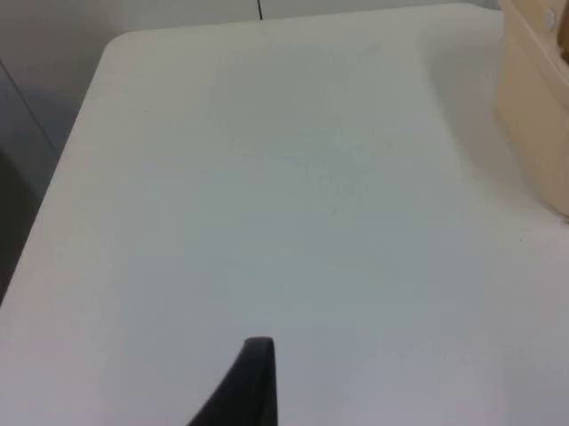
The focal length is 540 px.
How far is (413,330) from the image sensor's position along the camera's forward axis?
16.73 inches

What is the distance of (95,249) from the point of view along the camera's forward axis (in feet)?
1.682

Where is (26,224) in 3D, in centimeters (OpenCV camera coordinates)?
(-53.3, 0.4, 112.1)

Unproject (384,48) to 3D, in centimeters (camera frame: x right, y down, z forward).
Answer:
(12.0, -21.8, 68.3)

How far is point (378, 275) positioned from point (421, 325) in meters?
0.057

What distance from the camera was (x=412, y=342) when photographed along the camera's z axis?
418mm

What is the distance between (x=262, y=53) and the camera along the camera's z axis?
0.704m

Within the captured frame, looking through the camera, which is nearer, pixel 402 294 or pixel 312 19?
pixel 402 294

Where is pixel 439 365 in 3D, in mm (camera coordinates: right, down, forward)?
(112, 105, 404)

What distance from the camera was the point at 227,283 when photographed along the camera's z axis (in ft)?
1.546

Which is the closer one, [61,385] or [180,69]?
[61,385]

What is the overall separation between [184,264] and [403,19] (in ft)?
1.482

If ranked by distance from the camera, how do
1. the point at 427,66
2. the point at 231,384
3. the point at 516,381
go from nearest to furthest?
the point at 231,384 < the point at 516,381 < the point at 427,66

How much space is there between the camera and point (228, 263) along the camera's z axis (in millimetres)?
486

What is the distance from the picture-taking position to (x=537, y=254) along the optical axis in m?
0.461

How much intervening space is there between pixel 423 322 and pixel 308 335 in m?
0.090

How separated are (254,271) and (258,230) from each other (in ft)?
0.154

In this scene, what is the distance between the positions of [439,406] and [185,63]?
0.522 metres

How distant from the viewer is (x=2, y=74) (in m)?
0.837

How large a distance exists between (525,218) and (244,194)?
261 millimetres

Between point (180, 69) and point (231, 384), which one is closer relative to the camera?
point (231, 384)

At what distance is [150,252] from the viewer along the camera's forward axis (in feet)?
1.651

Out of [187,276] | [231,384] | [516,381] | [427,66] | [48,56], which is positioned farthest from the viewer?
[48,56]
